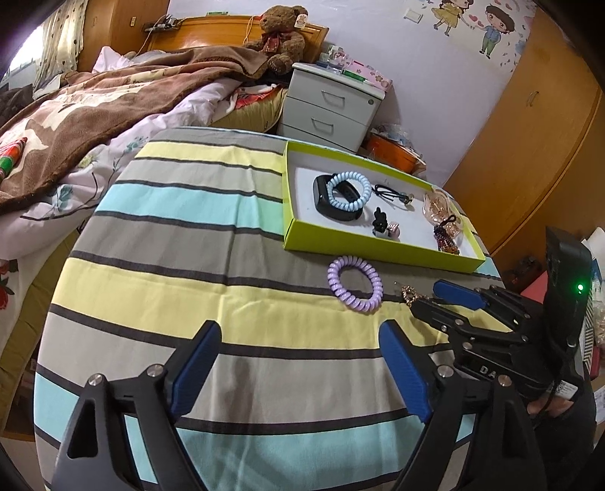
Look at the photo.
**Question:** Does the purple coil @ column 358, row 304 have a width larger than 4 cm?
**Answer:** yes

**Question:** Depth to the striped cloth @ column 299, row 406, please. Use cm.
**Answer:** about 12.8 cm

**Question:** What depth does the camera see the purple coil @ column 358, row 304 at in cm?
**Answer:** about 17.8 cm

